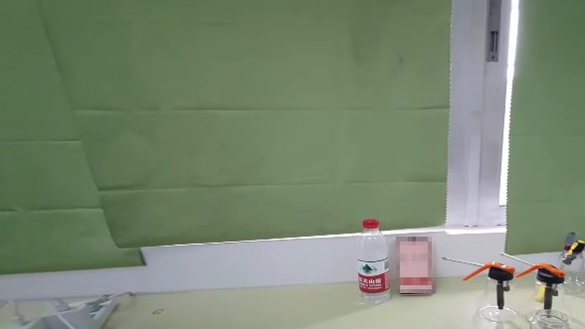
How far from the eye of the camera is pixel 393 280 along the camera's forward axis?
2.011 feet

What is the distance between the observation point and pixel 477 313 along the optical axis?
0.455 meters

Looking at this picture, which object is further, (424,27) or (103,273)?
(103,273)

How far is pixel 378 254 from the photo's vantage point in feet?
1.914

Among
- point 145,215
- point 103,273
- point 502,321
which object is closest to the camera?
point 502,321

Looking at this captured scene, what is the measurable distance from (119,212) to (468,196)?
75.1cm

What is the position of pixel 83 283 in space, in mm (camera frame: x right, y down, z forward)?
(-461, 377, 881)

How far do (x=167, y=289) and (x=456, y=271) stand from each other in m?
0.653

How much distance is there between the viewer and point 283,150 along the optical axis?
673mm

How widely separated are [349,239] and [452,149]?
38.5 cm

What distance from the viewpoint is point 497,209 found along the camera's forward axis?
26.63 inches

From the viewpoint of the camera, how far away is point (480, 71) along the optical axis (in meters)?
0.673

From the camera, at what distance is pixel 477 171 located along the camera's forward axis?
68.6 centimetres

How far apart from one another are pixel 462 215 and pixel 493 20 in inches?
22.48

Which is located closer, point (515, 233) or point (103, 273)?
point (515, 233)

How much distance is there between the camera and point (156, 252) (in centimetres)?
81.6

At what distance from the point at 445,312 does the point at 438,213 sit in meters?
0.281

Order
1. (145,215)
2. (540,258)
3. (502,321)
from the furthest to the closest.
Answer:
1. (145,215)
2. (540,258)
3. (502,321)

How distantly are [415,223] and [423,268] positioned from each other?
0.446ft

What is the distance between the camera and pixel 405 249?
625mm

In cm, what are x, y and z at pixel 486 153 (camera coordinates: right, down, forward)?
(45.0, -4.8, 67.9)

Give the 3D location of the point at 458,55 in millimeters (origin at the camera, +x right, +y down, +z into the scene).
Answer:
(362, -321, 694)

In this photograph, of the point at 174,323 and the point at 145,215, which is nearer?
the point at 174,323
